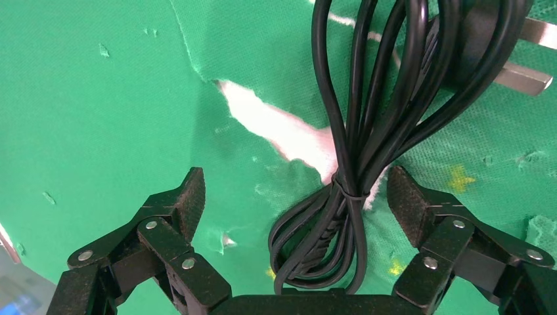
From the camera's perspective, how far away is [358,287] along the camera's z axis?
16.3cm

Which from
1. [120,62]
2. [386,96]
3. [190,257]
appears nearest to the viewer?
[190,257]

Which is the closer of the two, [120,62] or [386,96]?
[386,96]

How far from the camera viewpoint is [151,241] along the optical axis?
95mm

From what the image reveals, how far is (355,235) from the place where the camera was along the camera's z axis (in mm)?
144

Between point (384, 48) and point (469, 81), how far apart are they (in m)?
0.032

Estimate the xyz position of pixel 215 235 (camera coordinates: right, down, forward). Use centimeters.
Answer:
(-4.2, 5.6, 20.2)

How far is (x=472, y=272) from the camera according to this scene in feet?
0.331

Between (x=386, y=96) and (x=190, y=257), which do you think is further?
(x=386, y=96)

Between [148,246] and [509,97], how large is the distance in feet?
0.478

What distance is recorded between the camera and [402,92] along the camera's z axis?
0.326 feet

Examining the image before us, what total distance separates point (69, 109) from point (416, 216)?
22.8 cm

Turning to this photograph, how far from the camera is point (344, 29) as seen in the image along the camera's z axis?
12.1 centimetres

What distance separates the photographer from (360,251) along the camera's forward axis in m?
0.146

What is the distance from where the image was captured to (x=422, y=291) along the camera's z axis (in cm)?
7.4

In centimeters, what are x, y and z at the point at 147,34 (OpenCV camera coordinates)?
(-6.9, -6.7, 15.4)

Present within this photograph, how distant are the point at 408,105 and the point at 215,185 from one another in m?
0.125
